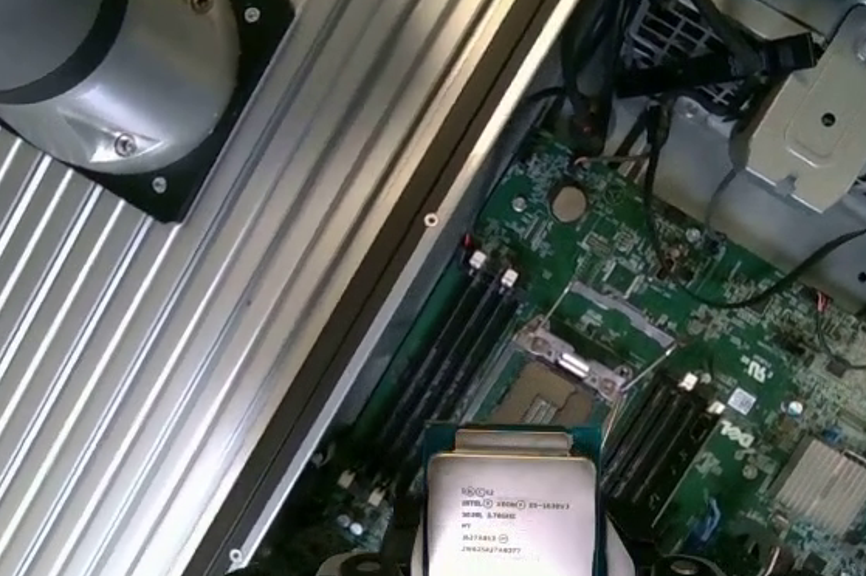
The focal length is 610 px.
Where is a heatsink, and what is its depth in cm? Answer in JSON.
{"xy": [824, 490], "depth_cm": 34.1}
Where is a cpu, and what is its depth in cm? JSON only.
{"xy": [510, 527], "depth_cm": 14.2}
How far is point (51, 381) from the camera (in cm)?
40.7
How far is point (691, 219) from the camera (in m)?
0.349
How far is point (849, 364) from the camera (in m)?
0.340
